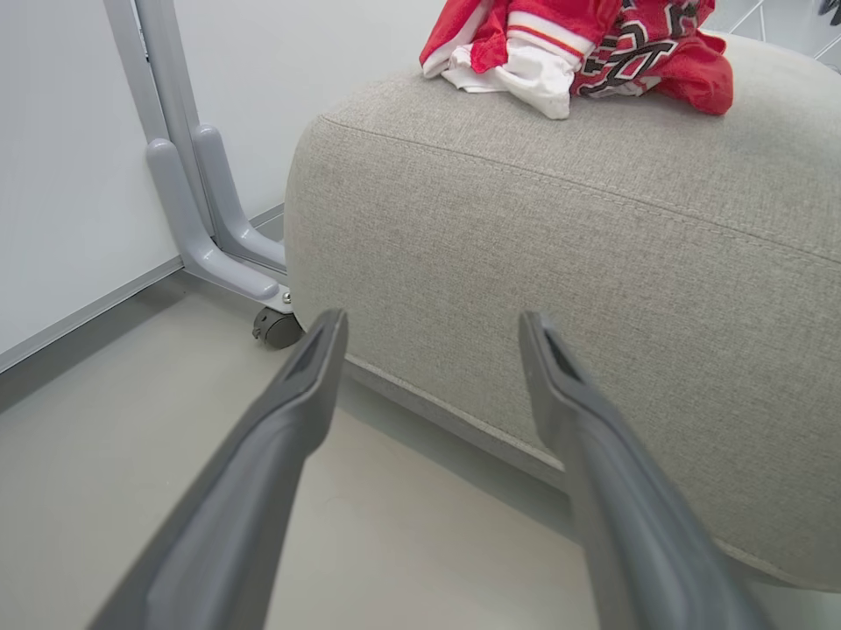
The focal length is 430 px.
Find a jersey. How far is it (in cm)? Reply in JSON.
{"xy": [630, 52], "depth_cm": 27.8}
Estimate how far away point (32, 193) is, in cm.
41.9
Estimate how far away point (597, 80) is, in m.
0.296
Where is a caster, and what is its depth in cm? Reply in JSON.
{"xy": [277, 326], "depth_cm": 56.1}
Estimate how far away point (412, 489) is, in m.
0.439
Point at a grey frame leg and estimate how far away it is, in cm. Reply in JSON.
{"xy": [178, 205], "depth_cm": 55.9}
